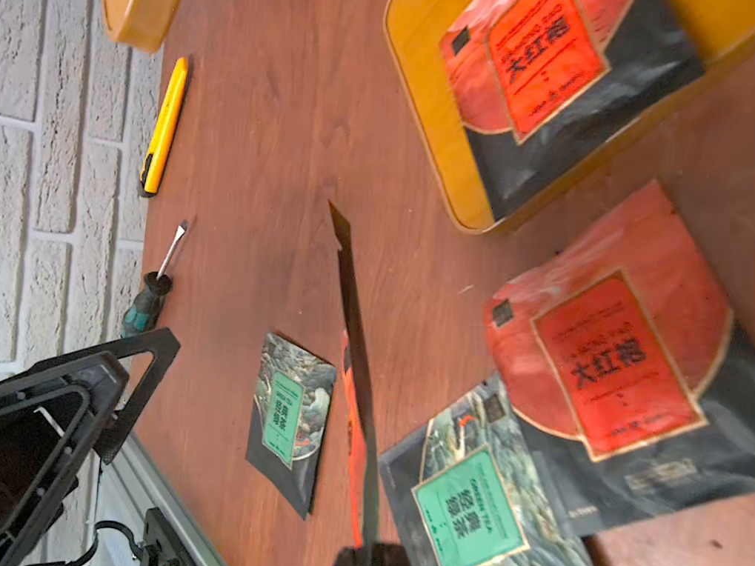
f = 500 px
Query: From this photo, how wide is the loose red bag? I need it in centimetres. Roughly is fine.
Result: 8 cm
